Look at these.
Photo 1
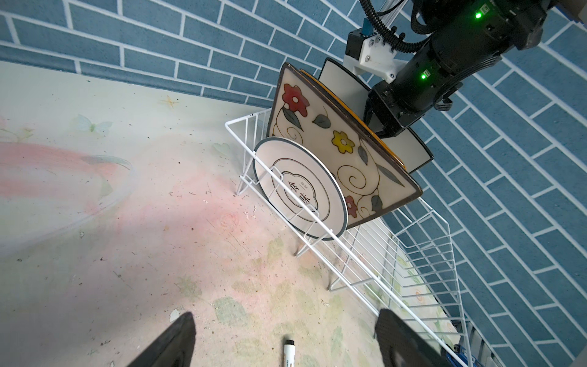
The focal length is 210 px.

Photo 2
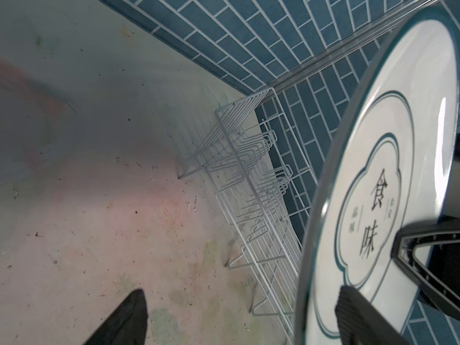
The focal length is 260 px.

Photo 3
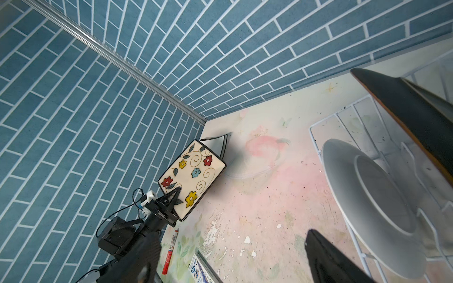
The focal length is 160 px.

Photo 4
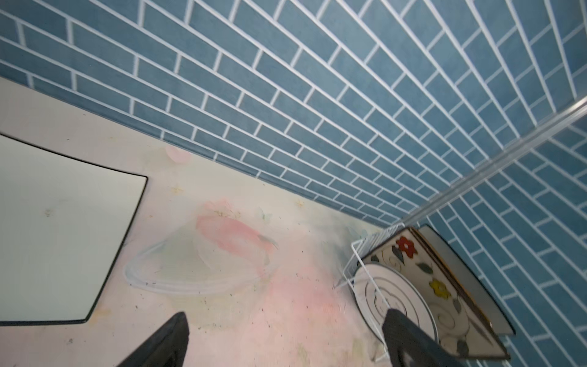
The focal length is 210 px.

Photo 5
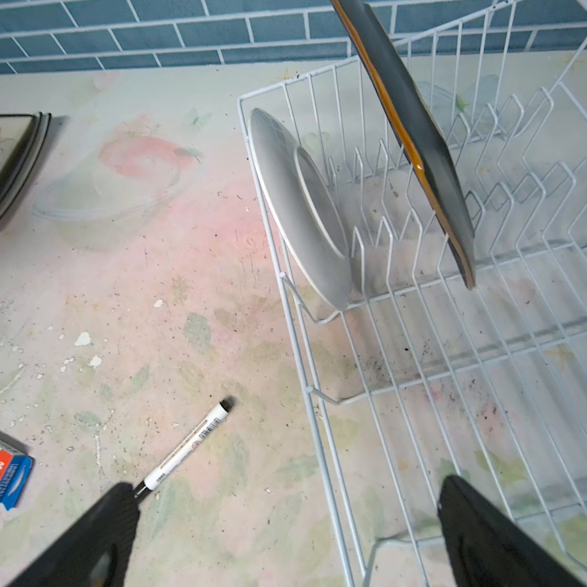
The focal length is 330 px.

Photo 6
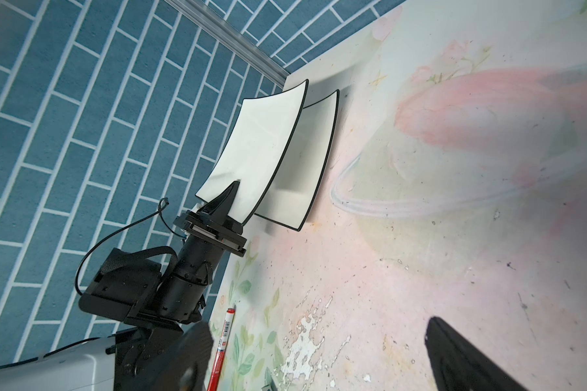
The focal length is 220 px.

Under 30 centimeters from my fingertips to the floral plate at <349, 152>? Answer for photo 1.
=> Yes
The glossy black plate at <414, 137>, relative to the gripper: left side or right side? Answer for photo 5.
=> Right
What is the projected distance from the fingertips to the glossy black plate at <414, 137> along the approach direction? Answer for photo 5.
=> 12.4 centimeters
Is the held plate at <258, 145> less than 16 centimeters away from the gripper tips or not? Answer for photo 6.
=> No
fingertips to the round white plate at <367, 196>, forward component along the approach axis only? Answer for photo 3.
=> 8.7 centimeters
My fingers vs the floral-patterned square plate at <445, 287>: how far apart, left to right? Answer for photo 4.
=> Right by 27.5 centimeters
